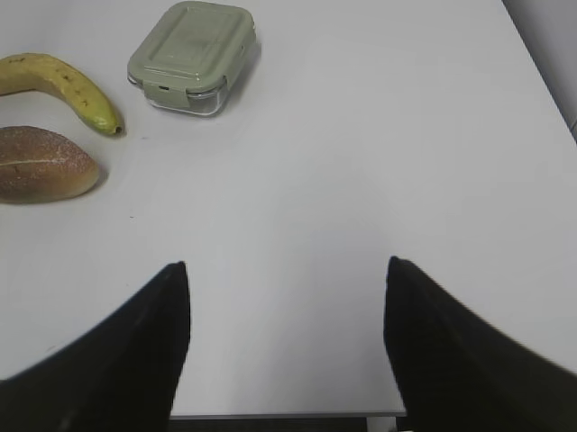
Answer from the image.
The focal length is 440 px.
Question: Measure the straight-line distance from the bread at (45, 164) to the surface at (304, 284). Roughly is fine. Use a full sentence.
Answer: The surface at (304, 284) lies at a distance from the bread at (45, 164) of about 24 cm.

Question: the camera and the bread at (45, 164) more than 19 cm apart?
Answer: Yes.

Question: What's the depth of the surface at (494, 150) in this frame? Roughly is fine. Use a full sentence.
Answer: The surface at (494, 150) lies at roughly 45 cm from the camera.

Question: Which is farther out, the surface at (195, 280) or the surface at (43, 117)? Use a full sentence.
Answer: When the surface at (195, 280) and the surface at (43, 117) are compared by camera distance, the farther is the surface at (43, 117).

